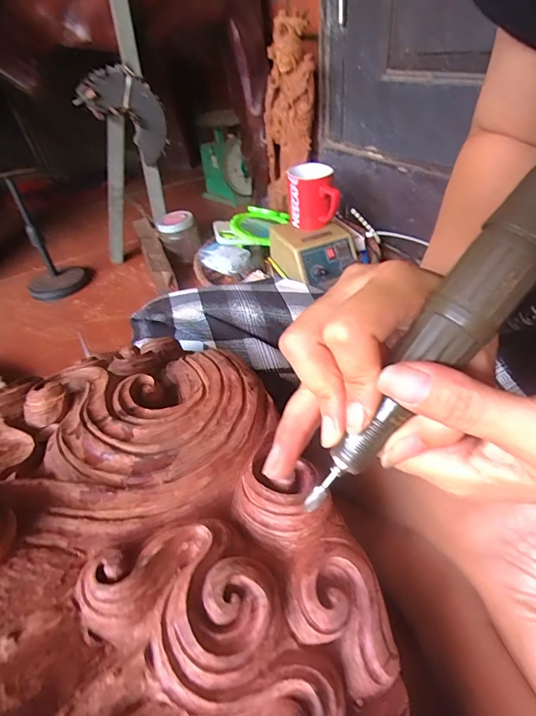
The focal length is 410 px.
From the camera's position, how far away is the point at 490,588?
0.909 ft

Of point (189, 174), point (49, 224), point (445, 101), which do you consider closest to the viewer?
point (445, 101)

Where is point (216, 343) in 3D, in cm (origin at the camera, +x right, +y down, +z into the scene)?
(-4.7, -1.4, 37.5)

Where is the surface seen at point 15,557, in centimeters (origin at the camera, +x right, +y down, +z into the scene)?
(-10.0, 7.8, 16.2)

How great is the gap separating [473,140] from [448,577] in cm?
33.1

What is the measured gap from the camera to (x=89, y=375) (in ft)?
0.830

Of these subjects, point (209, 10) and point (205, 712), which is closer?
point (205, 712)

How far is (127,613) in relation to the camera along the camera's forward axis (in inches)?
6.13

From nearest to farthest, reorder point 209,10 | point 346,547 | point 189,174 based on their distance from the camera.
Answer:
point 346,547 → point 209,10 → point 189,174

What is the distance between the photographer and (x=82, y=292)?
76.5 cm

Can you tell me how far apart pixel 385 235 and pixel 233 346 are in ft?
1.671

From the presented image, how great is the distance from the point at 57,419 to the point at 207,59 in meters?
0.935

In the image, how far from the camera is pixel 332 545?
18.7 cm

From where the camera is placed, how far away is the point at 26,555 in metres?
0.164

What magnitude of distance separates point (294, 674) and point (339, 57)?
90.4 cm

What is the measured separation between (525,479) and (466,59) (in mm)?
665

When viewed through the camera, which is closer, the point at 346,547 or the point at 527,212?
the point at 527,212

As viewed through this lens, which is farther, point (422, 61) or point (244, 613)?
point (422, 61)

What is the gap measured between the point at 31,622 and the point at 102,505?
46 millimetres

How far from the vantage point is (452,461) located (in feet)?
0.545

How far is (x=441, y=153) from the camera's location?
0.655 meters

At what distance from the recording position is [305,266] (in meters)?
0.684

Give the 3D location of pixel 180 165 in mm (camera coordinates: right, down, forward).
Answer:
(-273, -600, 1276)
